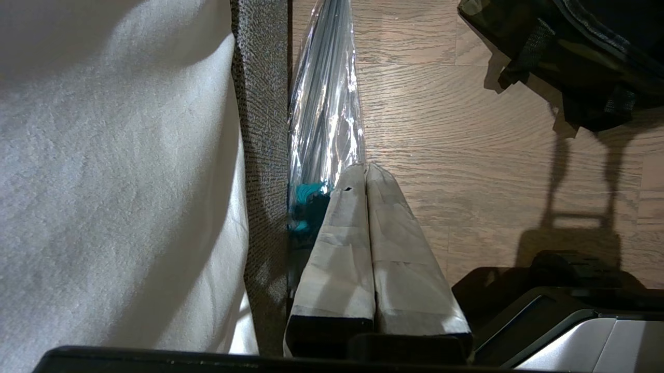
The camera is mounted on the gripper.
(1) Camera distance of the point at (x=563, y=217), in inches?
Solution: 21.8 inches
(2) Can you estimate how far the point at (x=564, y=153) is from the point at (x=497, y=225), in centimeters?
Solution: 15.8 centimeters
